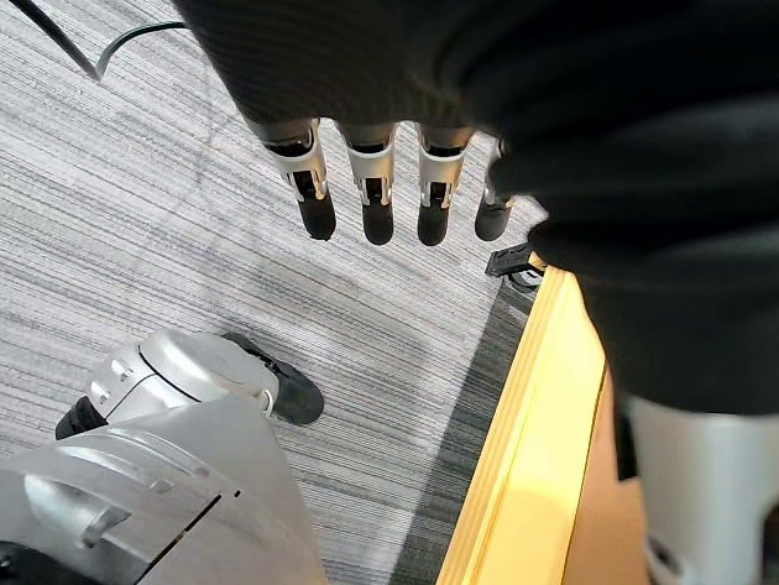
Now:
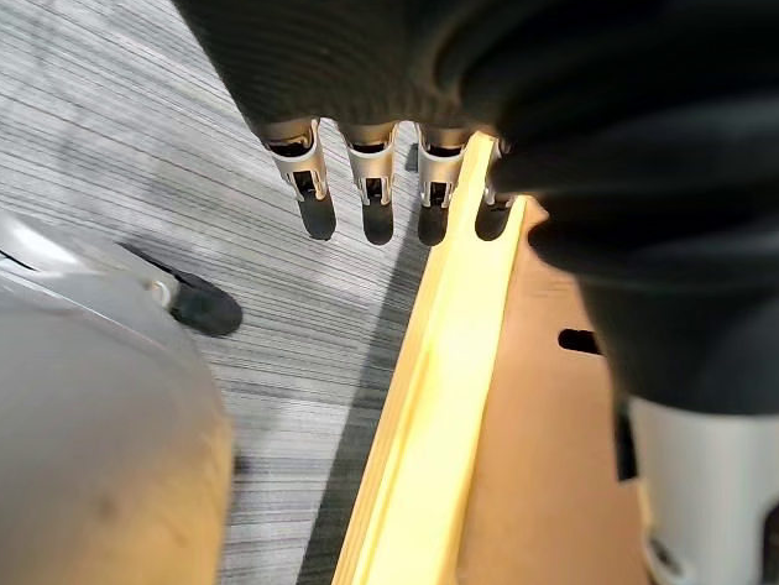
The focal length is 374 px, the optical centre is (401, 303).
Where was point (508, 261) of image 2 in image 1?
[595, 376]
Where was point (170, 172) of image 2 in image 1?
[283, 274]
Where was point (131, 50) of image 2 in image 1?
[268, 176]
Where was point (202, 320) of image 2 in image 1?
[288, 408]
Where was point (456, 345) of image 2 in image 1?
[538, 465]
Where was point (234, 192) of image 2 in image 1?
[332, 292]
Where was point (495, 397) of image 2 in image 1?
[581, 531]
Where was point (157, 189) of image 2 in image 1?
[271, 288]
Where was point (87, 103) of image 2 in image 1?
[227, 217]
